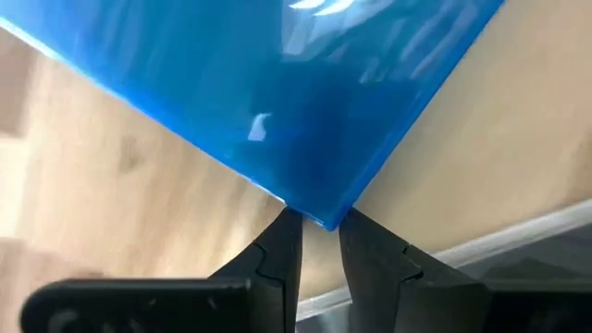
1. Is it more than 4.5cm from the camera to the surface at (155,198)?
Yep
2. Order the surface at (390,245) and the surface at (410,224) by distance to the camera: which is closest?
The surface at (390,245)
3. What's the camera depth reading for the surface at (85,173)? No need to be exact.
11cm
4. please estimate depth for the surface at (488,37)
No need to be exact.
10cm
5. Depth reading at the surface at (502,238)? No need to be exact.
11cm
